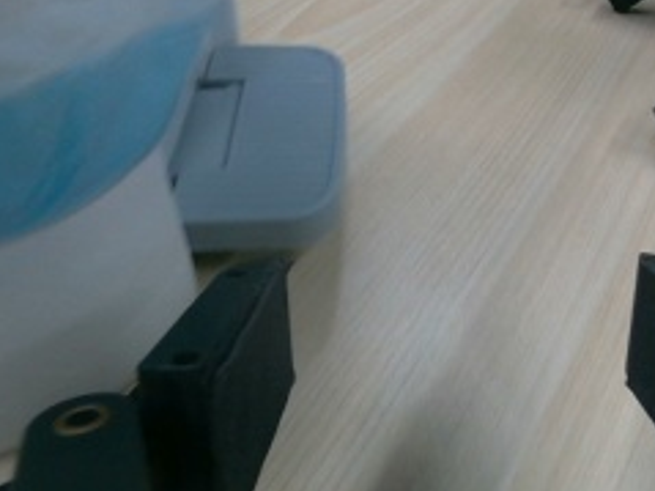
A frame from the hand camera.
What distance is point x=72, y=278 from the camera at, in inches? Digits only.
4.5
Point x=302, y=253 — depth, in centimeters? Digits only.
16.9
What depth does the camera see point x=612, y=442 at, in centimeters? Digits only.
13.0
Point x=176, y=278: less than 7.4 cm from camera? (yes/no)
no
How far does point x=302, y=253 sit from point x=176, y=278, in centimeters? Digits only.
4.1
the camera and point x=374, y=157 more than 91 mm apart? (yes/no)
yes
